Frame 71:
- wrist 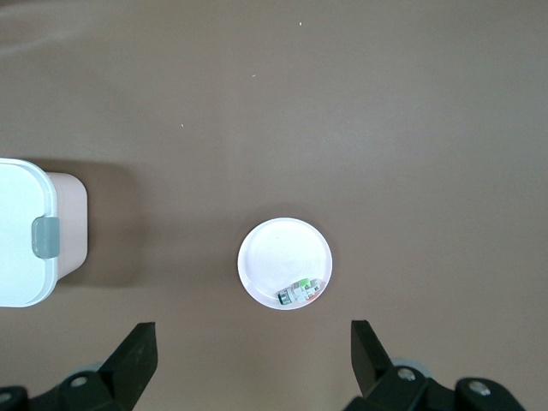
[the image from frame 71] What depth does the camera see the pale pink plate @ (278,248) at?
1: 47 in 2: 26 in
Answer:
2
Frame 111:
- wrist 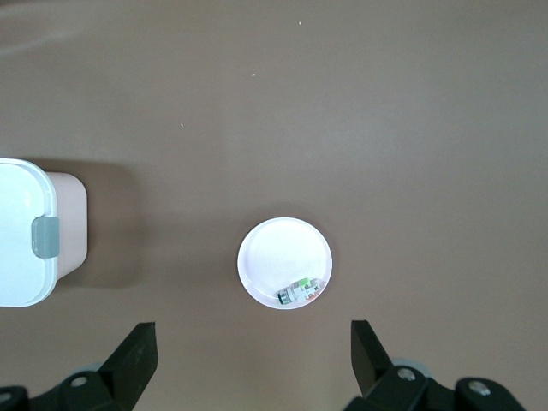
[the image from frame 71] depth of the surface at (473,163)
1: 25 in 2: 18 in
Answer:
1
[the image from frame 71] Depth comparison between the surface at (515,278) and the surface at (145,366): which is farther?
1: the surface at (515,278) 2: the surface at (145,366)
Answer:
1
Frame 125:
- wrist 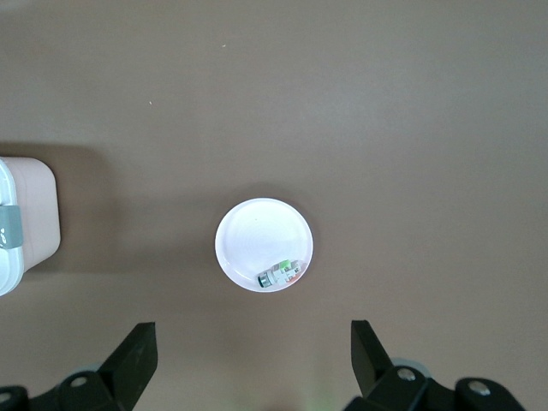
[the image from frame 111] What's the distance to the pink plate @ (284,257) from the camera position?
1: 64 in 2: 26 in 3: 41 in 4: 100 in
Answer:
2
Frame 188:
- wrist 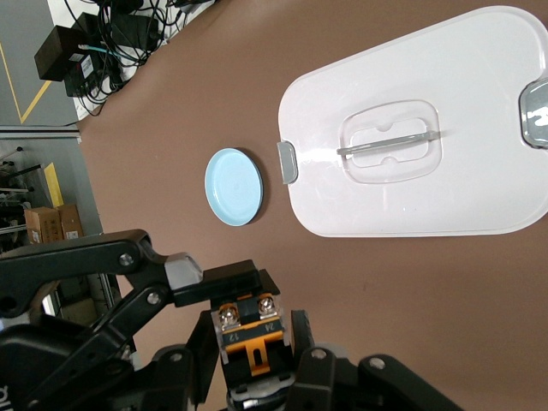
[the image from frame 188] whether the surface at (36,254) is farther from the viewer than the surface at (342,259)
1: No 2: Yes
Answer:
1
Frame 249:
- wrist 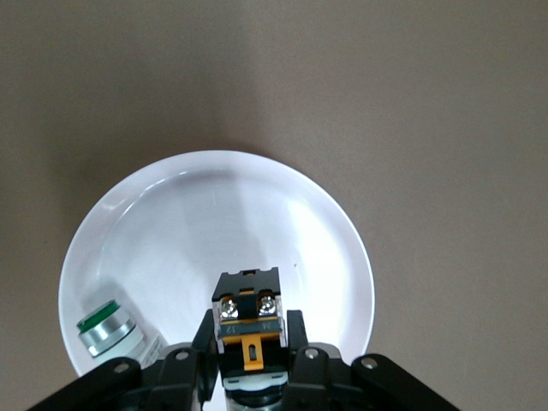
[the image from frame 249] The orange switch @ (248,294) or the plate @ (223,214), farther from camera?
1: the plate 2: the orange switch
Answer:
1
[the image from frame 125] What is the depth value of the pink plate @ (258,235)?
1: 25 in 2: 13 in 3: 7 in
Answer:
1
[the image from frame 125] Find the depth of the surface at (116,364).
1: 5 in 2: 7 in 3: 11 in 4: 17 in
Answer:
1
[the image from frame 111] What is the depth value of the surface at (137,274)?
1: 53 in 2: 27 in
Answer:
2
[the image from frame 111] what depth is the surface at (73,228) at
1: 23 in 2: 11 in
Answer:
1
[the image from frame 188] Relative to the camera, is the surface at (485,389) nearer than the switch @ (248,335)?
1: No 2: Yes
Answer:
1
